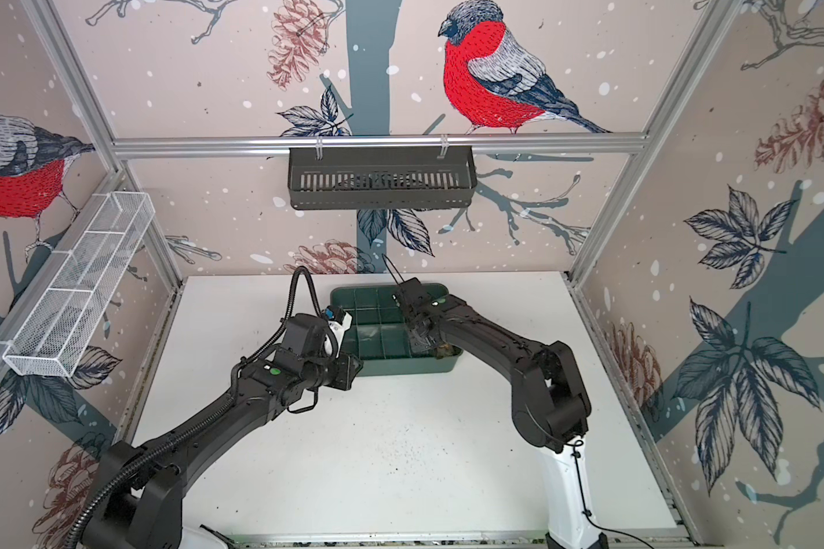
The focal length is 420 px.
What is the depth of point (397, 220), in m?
1.135
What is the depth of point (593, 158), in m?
0.994
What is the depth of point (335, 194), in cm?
106.7
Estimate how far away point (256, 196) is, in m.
1.067
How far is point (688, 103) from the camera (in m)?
0.854
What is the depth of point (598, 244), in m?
1.159
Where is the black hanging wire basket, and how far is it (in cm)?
(326, 183), 106.8 cm
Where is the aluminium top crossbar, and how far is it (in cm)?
(428, 145), 92.2 cm
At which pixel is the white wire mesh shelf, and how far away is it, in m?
(50, 340), 0.706 m
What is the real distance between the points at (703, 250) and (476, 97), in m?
0.535
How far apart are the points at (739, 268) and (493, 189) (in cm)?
51.6
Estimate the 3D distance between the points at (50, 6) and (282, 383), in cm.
78.4
